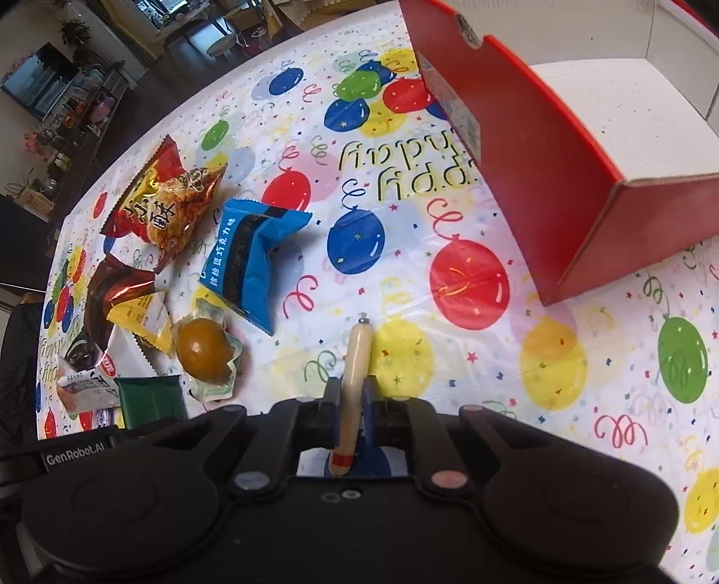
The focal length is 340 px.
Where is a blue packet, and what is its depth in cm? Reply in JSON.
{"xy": [253, 227], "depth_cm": 18.6}
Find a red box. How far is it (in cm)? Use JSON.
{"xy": [588, 218], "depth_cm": 8.6}
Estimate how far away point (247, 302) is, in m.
0.197
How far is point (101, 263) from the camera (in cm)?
24.1
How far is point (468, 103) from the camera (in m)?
0.155
